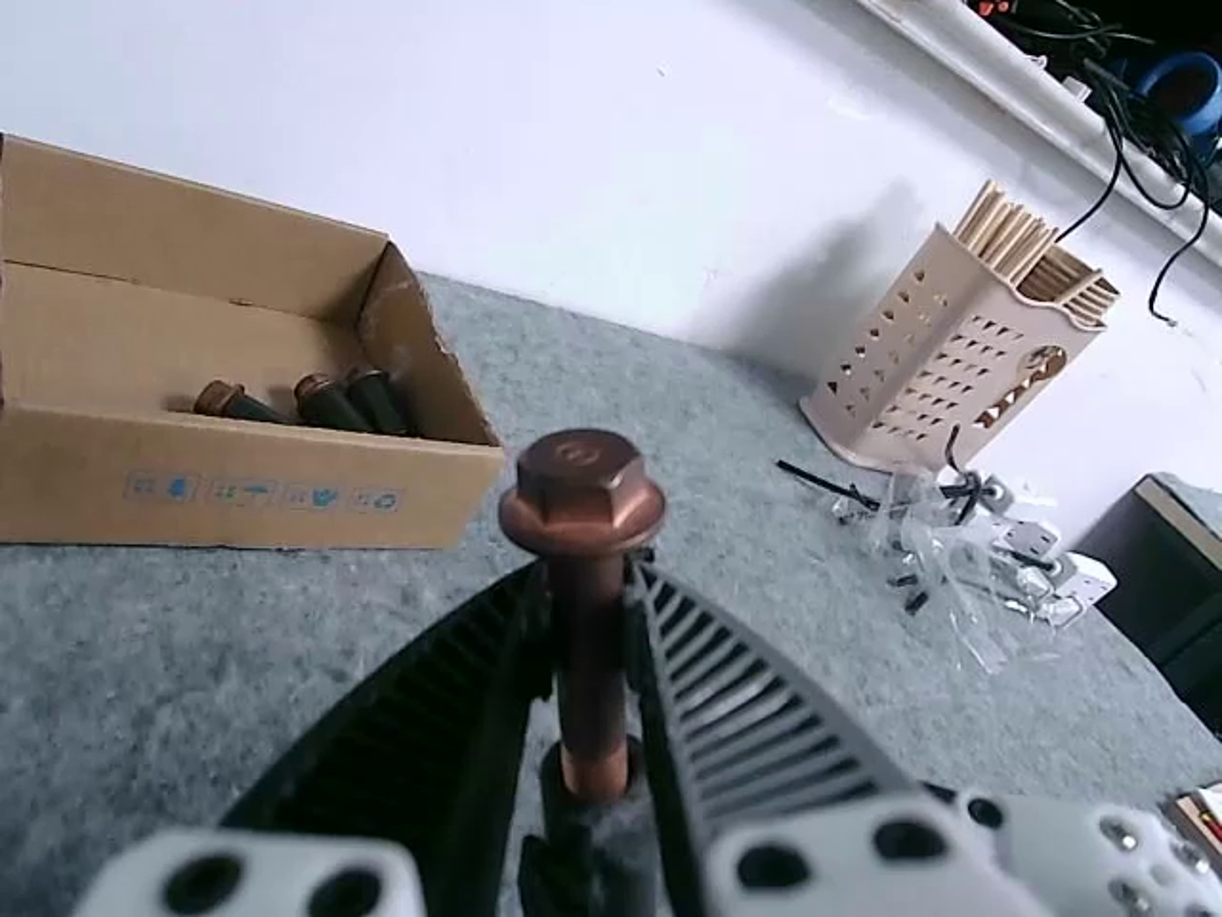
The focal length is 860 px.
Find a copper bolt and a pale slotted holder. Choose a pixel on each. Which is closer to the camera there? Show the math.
Copper bolt: at (585, 501), depth ~ 11.2 cm
Pale slotted holder: at (957, 335), depth ~ 55.4 cm
Depths: 11.2 < 55.4
Answer: copper bolt
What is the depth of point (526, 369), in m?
0.48
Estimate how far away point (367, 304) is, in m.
0.41
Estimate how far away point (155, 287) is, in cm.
36.0
